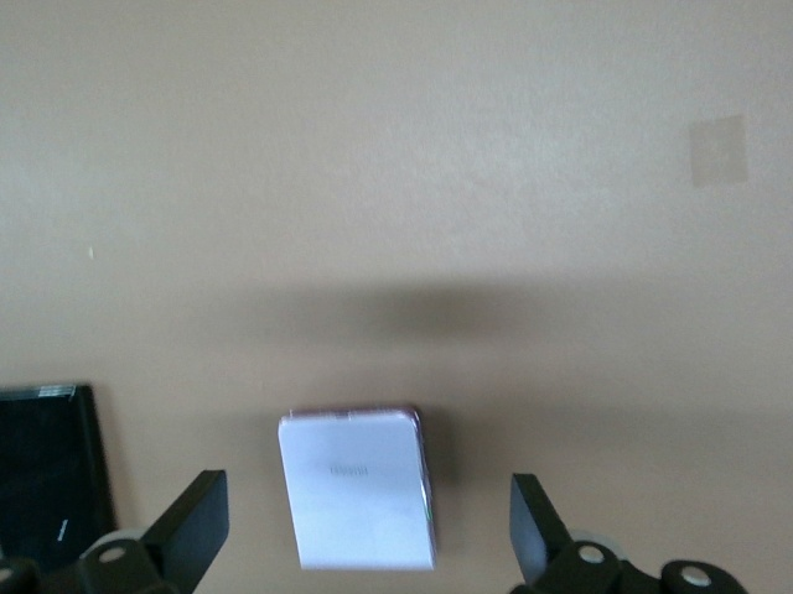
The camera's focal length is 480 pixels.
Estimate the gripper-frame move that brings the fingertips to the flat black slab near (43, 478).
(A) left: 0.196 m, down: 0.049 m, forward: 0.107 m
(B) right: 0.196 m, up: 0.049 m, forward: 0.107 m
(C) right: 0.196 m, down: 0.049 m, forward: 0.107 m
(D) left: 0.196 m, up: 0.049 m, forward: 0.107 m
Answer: (A) left: 0.196 m, down: 0.049 m, forward: 0.107 m
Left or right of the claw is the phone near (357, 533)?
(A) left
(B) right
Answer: (A) left
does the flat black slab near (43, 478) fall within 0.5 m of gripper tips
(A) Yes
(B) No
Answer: (A) Yes
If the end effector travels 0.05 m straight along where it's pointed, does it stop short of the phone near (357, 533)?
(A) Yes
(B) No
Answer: (A) Yes
